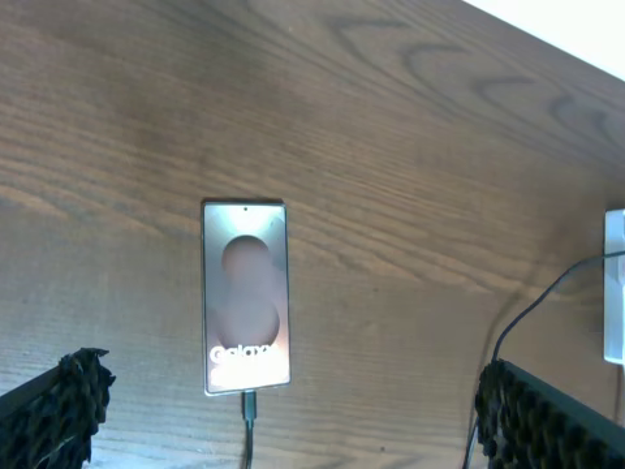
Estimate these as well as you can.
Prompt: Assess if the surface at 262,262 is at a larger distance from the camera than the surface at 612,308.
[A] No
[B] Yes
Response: [A] No

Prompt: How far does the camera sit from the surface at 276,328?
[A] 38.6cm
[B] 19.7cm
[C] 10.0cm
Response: [A] 38.6cm

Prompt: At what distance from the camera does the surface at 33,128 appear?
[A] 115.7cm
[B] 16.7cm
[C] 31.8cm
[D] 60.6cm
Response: [C] 31.8cm

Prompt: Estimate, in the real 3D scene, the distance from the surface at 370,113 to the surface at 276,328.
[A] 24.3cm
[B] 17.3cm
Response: [A] 24.3cm

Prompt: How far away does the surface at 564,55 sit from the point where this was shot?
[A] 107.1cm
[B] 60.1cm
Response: [B] 60.1cm

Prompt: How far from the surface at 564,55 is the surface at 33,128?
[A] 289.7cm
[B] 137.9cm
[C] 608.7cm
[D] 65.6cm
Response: [D] 65.6cm

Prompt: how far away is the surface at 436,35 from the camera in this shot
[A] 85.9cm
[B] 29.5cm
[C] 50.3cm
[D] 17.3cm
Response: [C] 50.3cm

